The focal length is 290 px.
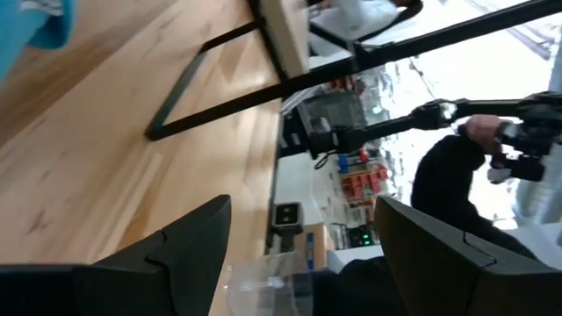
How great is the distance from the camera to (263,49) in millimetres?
685

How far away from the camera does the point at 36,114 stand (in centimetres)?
16.3

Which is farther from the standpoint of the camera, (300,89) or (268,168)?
(268,168)

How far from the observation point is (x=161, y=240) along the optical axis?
68 mm

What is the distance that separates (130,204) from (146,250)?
6.68 inches

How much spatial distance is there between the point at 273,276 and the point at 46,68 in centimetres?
23.3

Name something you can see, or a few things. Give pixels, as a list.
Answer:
- person (456,189)

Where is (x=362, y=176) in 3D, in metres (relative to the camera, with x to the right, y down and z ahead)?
(1.310, 0.270, 4.702)

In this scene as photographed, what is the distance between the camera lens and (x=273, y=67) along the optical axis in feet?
2.40

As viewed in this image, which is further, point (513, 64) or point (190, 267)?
point (513, 64)

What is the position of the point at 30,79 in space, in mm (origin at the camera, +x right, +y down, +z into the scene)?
(-147, -47, 164)

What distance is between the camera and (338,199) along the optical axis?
510.0cm

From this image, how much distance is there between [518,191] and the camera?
3.36 meters

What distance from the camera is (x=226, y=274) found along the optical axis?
0.31m

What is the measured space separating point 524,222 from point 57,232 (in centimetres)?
435.5

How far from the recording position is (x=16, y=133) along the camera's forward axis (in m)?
0.15

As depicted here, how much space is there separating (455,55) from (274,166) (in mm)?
4238

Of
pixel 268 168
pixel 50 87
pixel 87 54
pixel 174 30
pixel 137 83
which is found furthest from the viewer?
pixel 268 168
